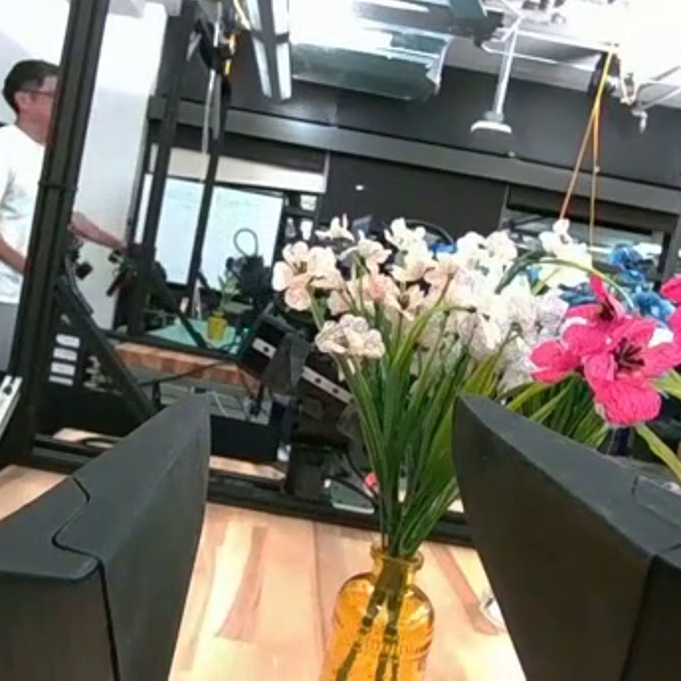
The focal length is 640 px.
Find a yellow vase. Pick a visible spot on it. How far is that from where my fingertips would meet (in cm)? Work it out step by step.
Where the fingertips would meet: at (348, 428), depth: about 10.9 cm
Yellow vase: at (383, 610), depth: about 38.3 cm
Ahead = object depth - fingertip depth = 38.3 - 10.9 = 27.4 cm
Right of the fingertips: about 4.8 cm
Down from the fingertips: about 15.6 cm
Total distance = sqrt(ahead^2 + right^2 + down^2) = sqrt(27.4^2 + 4.8^2 + 15.6^2) = 31.9 cm
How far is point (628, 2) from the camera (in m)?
3.396
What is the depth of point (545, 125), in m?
4.586
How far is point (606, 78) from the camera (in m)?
4.130
